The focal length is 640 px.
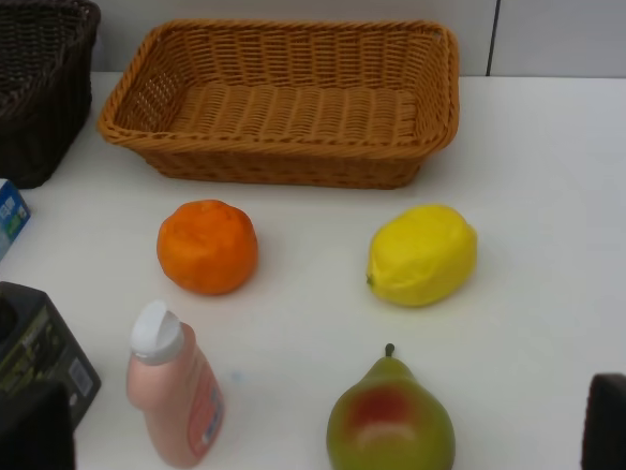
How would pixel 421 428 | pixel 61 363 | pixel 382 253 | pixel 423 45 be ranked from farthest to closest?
pixel 423 45 → pixel 382 253 → pixel 61 363 → pixel 421 428

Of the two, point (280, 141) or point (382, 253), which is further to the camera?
point (280, 141)

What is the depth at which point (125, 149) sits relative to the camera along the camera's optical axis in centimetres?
62.7

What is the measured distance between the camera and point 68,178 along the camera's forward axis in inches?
23.81

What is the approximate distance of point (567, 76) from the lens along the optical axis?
0.646 metres

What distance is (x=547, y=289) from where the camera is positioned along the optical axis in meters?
0.472

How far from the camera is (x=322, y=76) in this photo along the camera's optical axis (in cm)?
64.8

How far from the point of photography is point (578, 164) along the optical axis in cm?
56.1

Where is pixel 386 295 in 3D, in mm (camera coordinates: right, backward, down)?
(51, -451, 42)

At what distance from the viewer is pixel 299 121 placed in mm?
620

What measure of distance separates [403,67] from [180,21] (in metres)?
0.222

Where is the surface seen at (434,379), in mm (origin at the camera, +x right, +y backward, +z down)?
(81, -428, 96)

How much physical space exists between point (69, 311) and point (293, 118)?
271mm

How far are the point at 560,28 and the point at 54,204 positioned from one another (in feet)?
1.601

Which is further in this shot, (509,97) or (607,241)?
(509,97)

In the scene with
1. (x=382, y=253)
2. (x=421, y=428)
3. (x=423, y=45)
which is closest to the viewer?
(x=421, y=428)

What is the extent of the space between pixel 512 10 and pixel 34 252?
47.1 centimetres

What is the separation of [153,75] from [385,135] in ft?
0.744

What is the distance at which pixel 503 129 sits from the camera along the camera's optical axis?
60.2 cm

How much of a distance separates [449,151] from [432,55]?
93 millimetres

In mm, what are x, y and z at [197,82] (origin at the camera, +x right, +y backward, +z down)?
(-119, -670, -157)

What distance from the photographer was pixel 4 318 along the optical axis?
0.330 metres

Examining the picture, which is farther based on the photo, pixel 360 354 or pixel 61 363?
pixel 360 354
